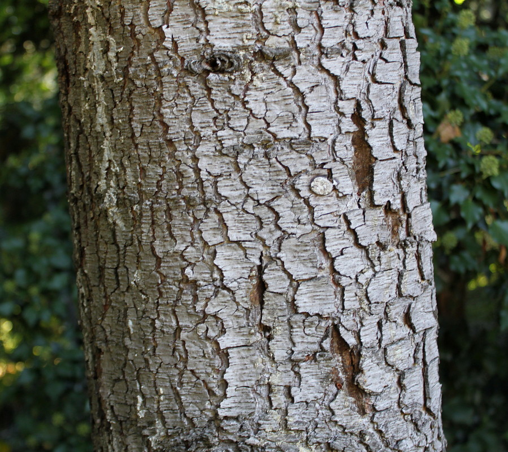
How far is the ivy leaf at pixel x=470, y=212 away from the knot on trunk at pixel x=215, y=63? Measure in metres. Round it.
0.62 m
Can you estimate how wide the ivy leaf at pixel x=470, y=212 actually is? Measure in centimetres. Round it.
Close to 5 cm.
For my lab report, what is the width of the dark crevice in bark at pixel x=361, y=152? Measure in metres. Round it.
0.02 m
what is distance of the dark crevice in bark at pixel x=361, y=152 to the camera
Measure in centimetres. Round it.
Roughly 78 cm from the viewpoint.
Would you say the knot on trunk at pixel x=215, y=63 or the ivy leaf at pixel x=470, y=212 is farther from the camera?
The more distant is the ivy leaf.
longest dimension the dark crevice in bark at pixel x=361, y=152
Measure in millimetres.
Maybe 103 mm.
